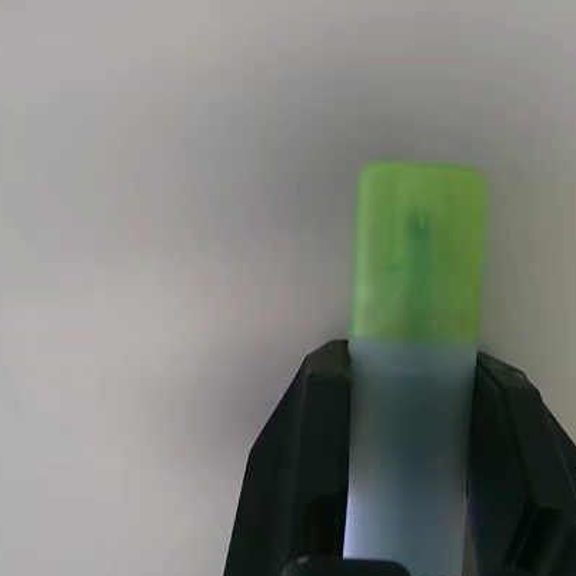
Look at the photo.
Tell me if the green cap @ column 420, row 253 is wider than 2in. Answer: No.
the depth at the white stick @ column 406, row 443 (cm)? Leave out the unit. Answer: 10.9
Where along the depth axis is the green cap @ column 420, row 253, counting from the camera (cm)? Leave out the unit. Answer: 10.7
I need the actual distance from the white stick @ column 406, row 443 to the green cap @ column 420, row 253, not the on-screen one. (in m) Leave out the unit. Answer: 0.037
